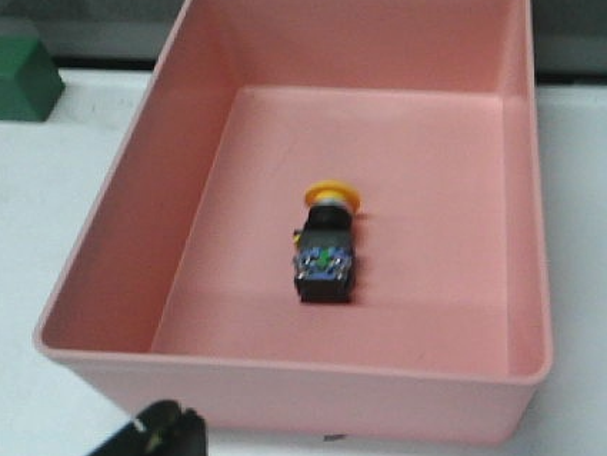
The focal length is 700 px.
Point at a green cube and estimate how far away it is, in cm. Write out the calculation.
Position in the image: (10, 76)
Opposite edges: (10, 36), (10, 119)
Size in pixels = 119 - 36 = 83 px
Real size ≈ 6.3 cm
Distance = focal length · real size / size in pixels = 700 · 6.3 / 83 = 53.1 cm
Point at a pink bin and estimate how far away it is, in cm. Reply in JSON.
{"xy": [389, 85], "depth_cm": 56.4}
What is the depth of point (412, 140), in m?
0.54
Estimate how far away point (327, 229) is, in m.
0.45
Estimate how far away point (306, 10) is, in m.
0.52
